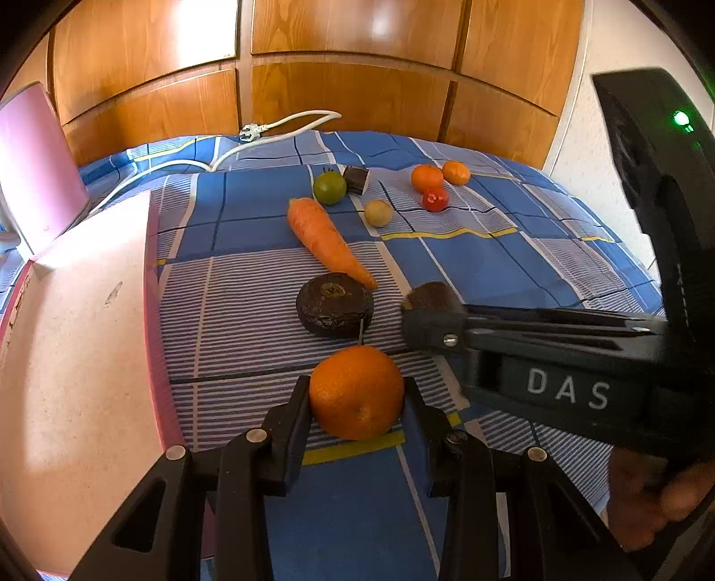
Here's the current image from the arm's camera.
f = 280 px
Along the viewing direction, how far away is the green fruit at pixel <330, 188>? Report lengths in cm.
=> Close to 23.8 centimeters.
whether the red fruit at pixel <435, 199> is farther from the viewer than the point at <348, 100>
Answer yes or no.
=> No.
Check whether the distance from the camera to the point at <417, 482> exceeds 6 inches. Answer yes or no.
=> No.
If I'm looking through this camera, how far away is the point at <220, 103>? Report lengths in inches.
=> Approximately 12.3 inches.
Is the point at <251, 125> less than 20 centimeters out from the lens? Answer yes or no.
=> No.
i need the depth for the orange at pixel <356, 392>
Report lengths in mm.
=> Its depth is about 96 millimeters.
